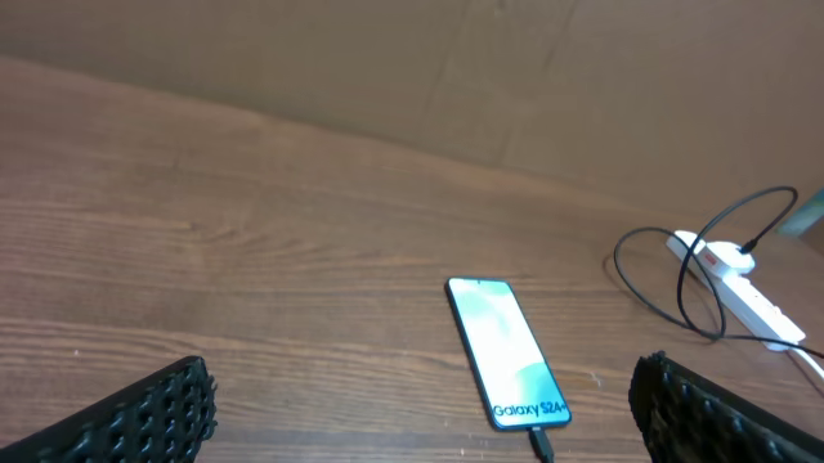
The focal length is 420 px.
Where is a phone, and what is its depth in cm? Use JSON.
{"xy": [522, 396], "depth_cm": 34.9}
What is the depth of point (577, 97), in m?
0.637
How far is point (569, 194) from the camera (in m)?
0.703
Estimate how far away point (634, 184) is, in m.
0.758
